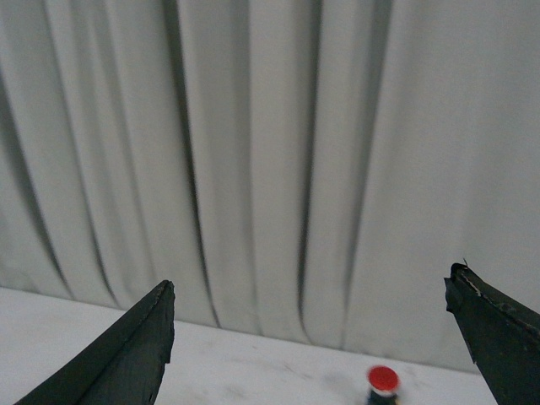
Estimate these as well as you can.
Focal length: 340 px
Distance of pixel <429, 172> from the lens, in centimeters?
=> Its depth is about 40.3 centimeters.
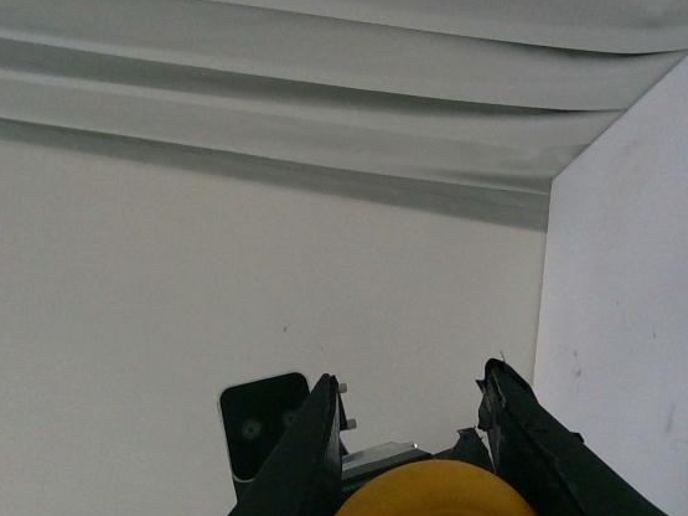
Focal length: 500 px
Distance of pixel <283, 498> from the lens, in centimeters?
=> Its depth is about 6.5 centimeters.
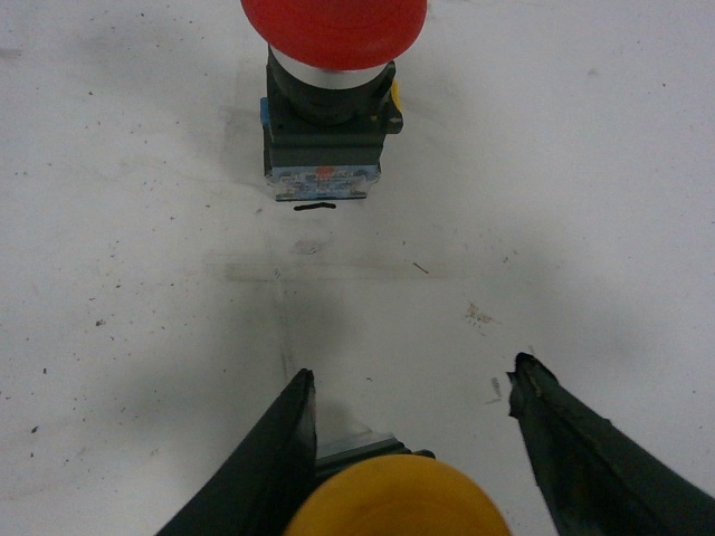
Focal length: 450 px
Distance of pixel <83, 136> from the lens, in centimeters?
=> Its depth is about 15.6 centimeters.
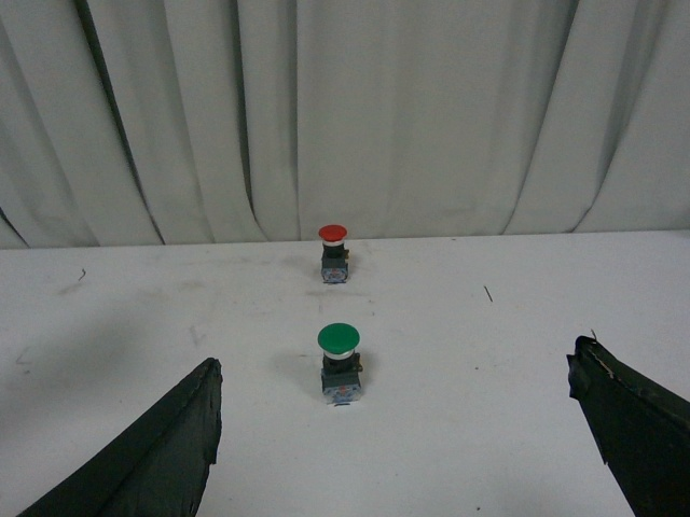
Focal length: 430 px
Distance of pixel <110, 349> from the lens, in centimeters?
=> Its depth is about 50.4 centimeters.
